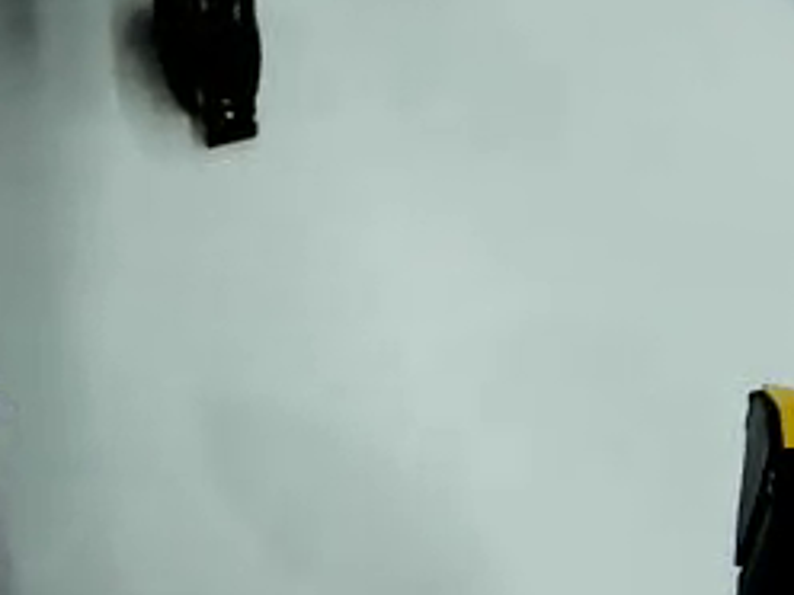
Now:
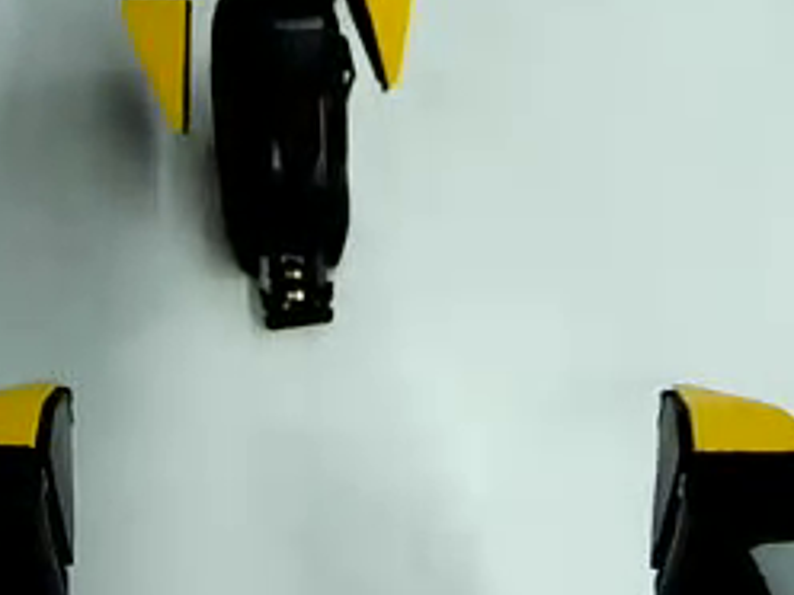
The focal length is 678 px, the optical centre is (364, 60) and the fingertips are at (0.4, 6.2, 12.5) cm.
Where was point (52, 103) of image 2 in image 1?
[7, 17]
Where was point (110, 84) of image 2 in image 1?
out of view
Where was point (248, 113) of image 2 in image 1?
out of view
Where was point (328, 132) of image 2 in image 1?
out of view
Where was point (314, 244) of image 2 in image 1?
[239, 75]
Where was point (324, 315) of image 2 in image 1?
[252, 129]
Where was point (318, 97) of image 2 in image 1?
out of view
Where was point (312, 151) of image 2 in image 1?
out of view
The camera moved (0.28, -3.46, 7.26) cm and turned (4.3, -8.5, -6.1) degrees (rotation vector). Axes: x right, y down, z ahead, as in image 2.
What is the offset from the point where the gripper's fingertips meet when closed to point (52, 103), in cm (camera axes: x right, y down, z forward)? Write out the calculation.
Match in image 1: (7, 17)
Lens distortion: too large to triangulate
Depth by eye ≈ 30.3 cm
Right of the camera ≈ -15.0 cm
Down from the camera ≈ 2.1 cm
Offset = (right, down, depth) − fingertips = (-15.0, 2.1, 30.3) − (0.4, 6.2, 12.5) = (-15.4, -4.1, 17.8) cm
Would the fingertips close on that exact spot? no
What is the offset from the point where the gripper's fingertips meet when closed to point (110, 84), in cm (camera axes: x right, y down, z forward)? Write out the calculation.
Match in image 1: out of view, so can't triangulate
Depth by eye ≈ 31.7 cm
Right of the camera ≈ -12.5 cm
Down from the camera ≈ 1.2 cm
Offset = (right, down, depth) − fingertips = (-12.5, 1.2, 31.7) − (0.4, 6.2, 12.5) = (-12.9, -5.0, 19.2) cm
Would the fingertips close on that exact spot? no
